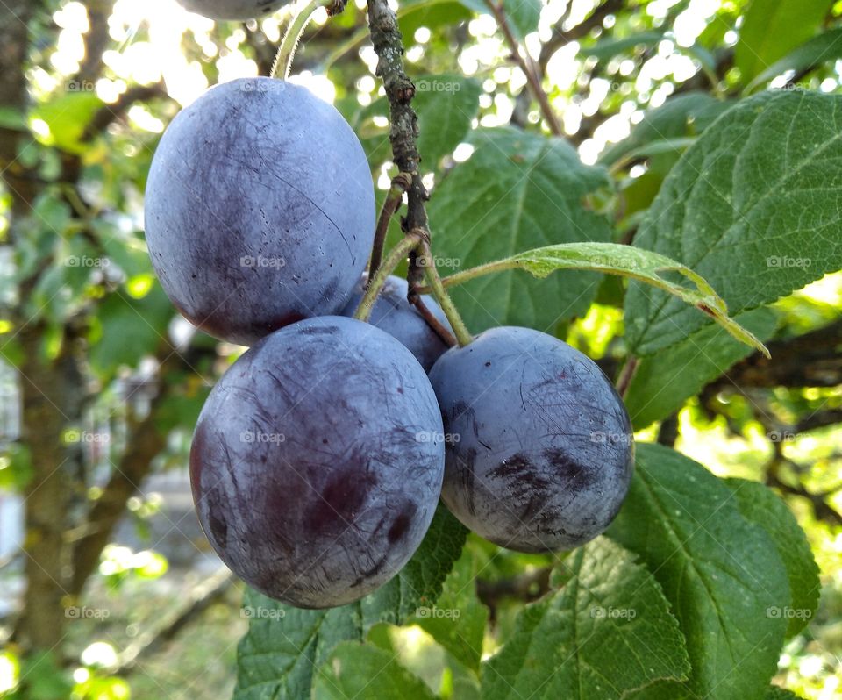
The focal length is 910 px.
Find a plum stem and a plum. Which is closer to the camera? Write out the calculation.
Plum stem: pixel (387, 217), depth ≈ 14.4 cm
Plum: pixel (319, 460), depth ≈ 12.1 cm
Compare the depths: 12.1 < 14.4
Answer: plum
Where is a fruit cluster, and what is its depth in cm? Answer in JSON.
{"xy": [343, 381], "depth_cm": 12.4}
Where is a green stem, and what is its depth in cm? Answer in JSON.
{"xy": [445, 298], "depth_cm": 14.2}
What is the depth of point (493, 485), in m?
0.137
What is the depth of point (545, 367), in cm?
14.0
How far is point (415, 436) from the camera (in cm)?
12.5
